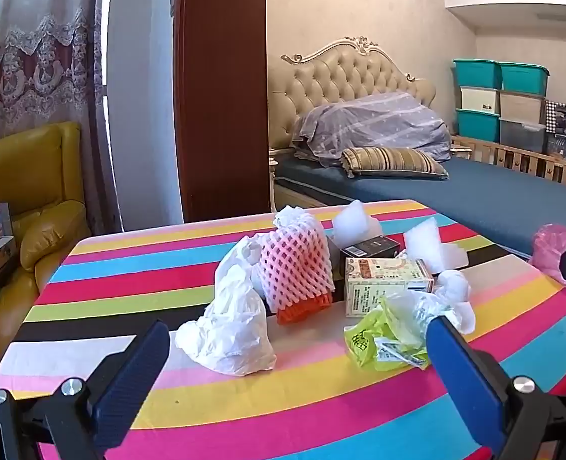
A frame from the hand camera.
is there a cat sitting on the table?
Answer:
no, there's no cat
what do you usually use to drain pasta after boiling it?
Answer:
a colander
Tell me the distance between the camera and the surface at (241, 369). Roughly is fine. Reply in plain English.
Answer:
25cm from the camera.
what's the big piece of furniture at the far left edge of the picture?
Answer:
a yellowish leather armchair
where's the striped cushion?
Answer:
the striped cushion is on the bed.
